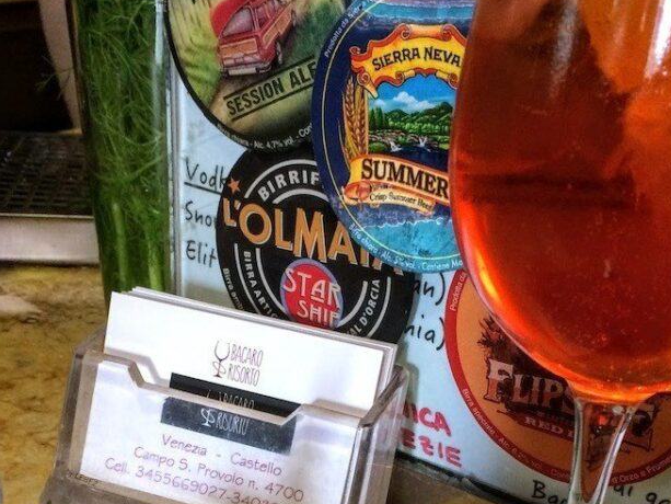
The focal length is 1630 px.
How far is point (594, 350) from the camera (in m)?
0.366
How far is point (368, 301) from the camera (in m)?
0.481
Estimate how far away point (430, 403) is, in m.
0.487
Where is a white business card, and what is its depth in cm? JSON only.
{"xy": [231, 416], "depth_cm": 47.5}
